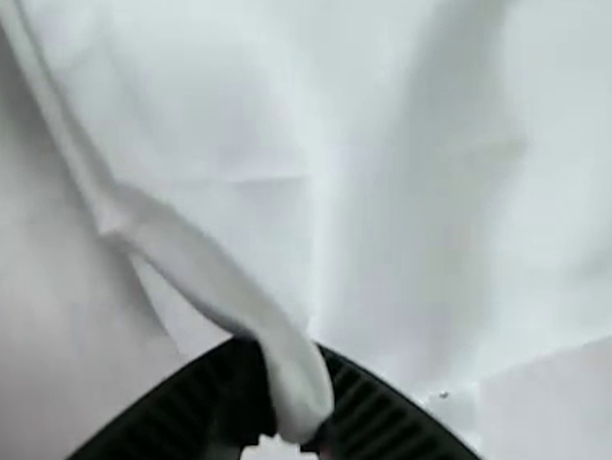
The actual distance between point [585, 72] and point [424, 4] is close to 1.6 in.
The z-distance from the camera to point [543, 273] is 6.9 in.
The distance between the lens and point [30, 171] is 6.7 in.
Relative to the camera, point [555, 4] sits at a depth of 6.2 in.
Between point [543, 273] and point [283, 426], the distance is 3.3 in.
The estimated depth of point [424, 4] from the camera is 6.2 in.
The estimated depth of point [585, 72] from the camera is 6.5 in.
